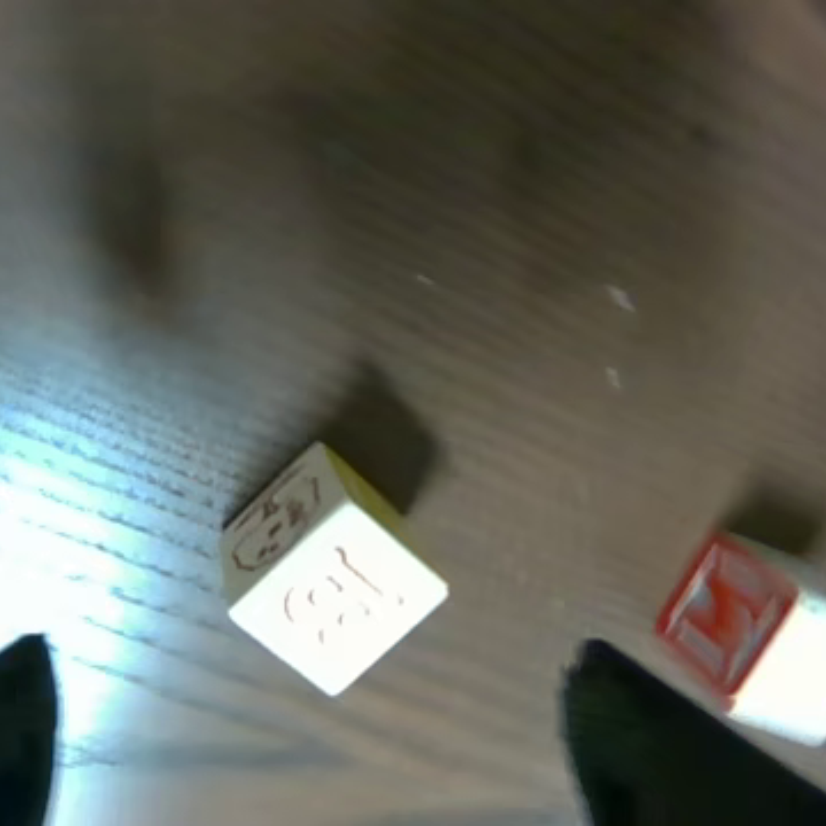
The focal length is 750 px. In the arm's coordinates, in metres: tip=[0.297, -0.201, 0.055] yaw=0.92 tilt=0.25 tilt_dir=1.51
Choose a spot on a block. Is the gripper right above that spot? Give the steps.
Block: at (336, 588)
Spot straight below the gripper: (259, 531)
Gap right in the image ~ 0.012 m
Gap up in the image ~ -0.008 m
Image right, in the arm's axes = (cos(yaw), sin(yaw)) = (cos(0.92), sin(0.92)) = (0.606, 0.796)
Image up, in the arm's axes = (-sin(yaw), cos(yaw)) = (-0.796, 0.606)
Move = gap right * image right + gap up * image up = 0.012 * (0.606, 0.796) + (-0.008) * (-0.796, 0.606) = (0.014, 0.005) m
Goal = tip + move = (0.297, -0.201) + (0.014, 0.005) = (0.311, -0.196) m
Distance to move = sqrt(0.014**2 + 0.005**2) = 0.015 m
Lined up (within 0.02 m)? 0.015 < 0.02, so yes
